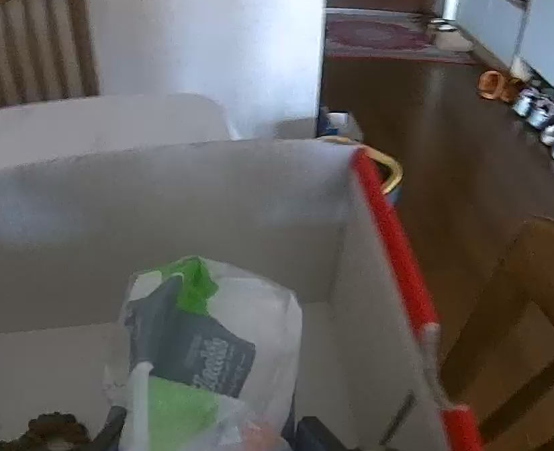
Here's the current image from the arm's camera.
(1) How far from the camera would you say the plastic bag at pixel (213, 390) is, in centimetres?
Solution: 11.9 cm.
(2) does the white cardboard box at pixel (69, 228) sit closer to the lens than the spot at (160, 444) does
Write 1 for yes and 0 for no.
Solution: 0
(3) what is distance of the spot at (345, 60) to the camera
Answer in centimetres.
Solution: 228.0 cm.
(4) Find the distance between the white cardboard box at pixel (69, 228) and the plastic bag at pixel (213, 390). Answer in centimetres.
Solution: 13.5 cm.
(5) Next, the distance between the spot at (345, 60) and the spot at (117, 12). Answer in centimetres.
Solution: 144.6 cm.
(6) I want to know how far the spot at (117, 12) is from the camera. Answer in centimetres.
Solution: 103.5 cm.
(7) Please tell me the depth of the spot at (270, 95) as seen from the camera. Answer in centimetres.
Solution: 126.6 cm.
